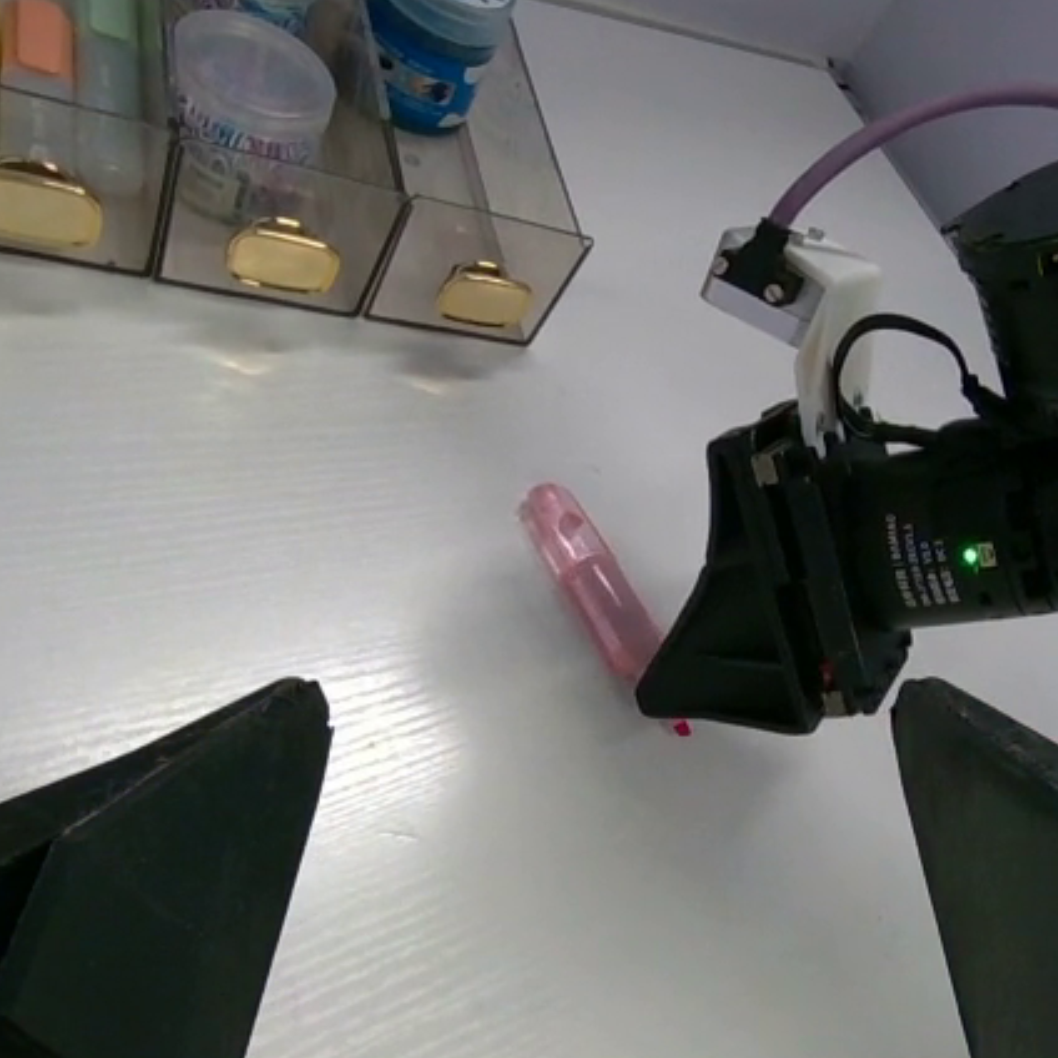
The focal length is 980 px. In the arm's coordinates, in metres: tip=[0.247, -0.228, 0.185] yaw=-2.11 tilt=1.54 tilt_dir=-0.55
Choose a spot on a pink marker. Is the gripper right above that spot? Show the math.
Pink marker: pixel (575, 552)
Spot straight below the gripper: (326, 976)
Gap right in the image ≈ 0.063 m
Gap up in the image ≈ 0.166 m
Image right, in the arm's axes = (cos(yaw), sin(yaw)) = (cos(-2.11), sin(-2.11)) = (-0.513, -0.858)
Image up, in the arm's axes = (-sin(yaw), cos(yaw)) = (0.858, -0.513)
Move = gap right * image right + gap up * image up = 0.063 * (-0.513, -0.858) + 0.166 * (0.858, -0.513) = (0.110, -0.139) m
Target = tip + move = (0.247, -0.228) + (0.110, -0.139) = (0.357, -0.367) m
Length of the move = sqrt(0.110^2 + (-0.139)^2) = 0.177 m
Lined up (within 0.02 m)? 0.177 >= 0.02, so no
